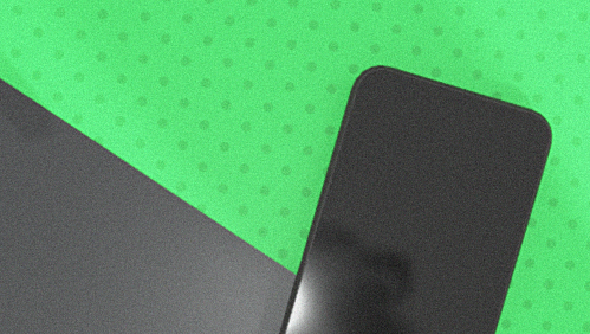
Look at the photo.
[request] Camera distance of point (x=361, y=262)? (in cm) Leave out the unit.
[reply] 21.8
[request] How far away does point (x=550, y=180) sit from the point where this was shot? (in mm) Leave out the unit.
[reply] 227
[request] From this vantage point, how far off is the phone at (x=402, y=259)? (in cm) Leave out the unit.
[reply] 21.8
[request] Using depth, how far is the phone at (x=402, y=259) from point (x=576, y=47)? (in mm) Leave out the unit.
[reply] 105
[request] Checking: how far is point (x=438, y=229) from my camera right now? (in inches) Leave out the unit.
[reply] 8.6
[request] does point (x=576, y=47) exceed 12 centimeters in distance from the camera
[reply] yes
